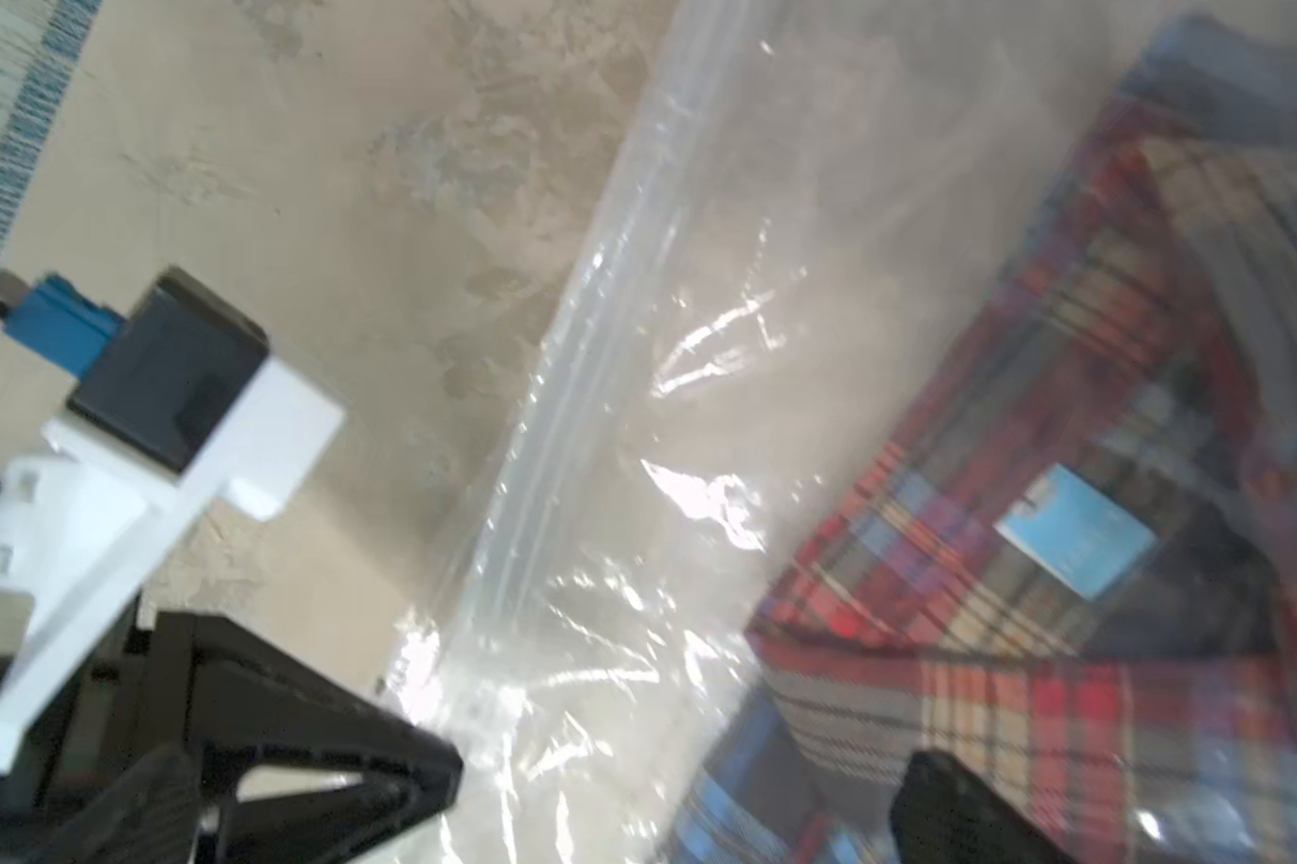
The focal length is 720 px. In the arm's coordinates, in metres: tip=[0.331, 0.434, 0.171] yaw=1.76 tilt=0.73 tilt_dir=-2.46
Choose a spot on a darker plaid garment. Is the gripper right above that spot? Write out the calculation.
Darker plaid garment: at (1228, 245)
Where the gripper would land: (739, 642)
Offset right in the image ≈ 0.131 m
Offset up in the image ≈ 0.102 m
Image right, in the arm's axes = (cos(yaw), sin(yaw)) = (cos(1.76), sin(1.76)) = (-0.188, 0.982)
Image up, in the arm's axes = (-sin(yaw), cos(yaw)) = (-0.982, -0.188)
Move = offset right * image right + offset up * image up = 0.131 * (-0.188, 0.982) + 0.102 * (-0.982, -0.188) = (-0.125, 0.109) m
Target = tip + move = (0.331, 0.434) + (-0.125, 0.109) = (0.206, 0.543) m
Length of the move = sqrt((-0.125)^2 + 0.109^2) = 0.166 m
Lined up (within 0.02 m)? 0.166 >= 0.02, so no
